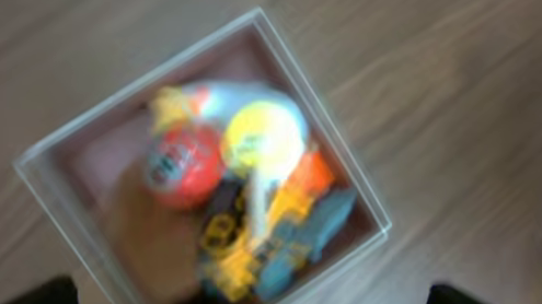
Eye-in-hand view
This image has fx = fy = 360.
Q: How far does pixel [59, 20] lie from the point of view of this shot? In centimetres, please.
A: 31.3 centimetres.
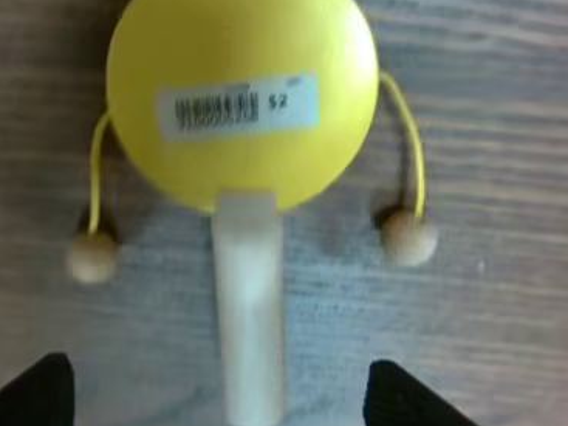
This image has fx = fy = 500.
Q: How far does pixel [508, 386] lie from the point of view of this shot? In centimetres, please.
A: 13.7 centimetres.
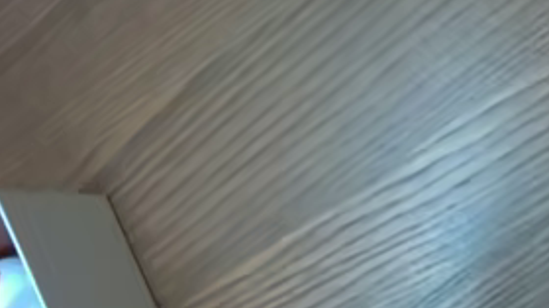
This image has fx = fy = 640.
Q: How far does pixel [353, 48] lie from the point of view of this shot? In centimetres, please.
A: 38.8 centimetres.
